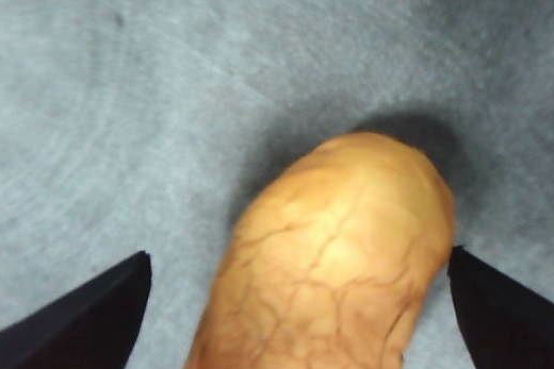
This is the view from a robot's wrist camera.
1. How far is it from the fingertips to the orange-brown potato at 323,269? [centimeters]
2.1
